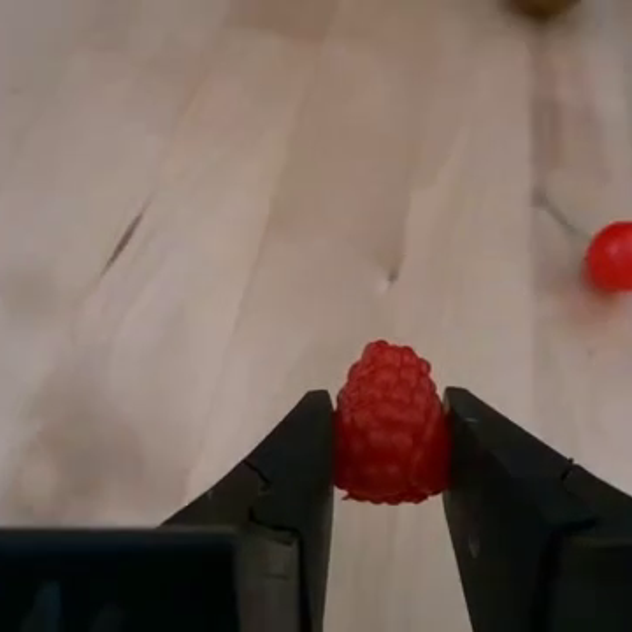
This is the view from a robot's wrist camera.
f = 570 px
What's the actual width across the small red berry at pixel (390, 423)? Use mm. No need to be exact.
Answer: 18 millimeters
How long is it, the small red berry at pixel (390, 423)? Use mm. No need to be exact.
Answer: 28 millimeters
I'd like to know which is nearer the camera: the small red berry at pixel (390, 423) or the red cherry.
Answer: the small red berry
